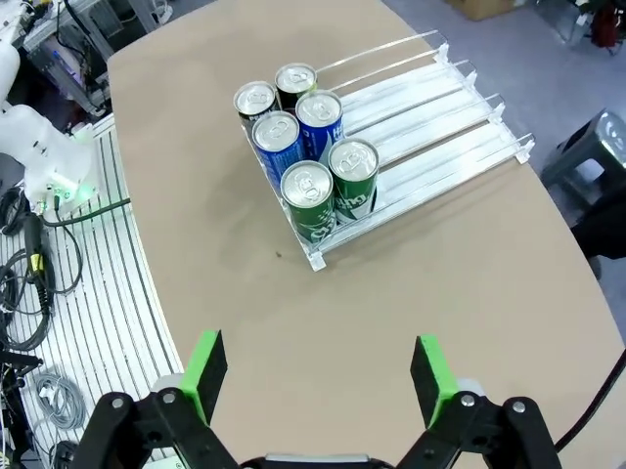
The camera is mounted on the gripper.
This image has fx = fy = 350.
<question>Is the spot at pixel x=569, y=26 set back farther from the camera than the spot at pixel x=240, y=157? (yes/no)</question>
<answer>yes</answer>
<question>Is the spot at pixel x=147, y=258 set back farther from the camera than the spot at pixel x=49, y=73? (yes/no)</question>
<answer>no</answer>
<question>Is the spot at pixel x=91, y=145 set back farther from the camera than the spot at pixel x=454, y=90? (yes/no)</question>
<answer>yes</answer>
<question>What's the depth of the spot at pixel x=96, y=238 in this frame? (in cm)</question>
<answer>Along the camera's viewing axis, the spot at pixel x=96, y=238 is 66.1 cm out.</answer>
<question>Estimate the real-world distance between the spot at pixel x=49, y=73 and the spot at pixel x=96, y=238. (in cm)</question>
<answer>The spot at pixel x=49, y=73 and the spot at pixel x=96, y=238 sit about 132.3 cm from each other.</answer>
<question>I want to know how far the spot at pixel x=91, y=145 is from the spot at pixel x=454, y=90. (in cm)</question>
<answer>A straight line from the spot at pixel x=91, y=145 to the spot at pixel x=454, y=90 would be 81.1 cm long.</answer>
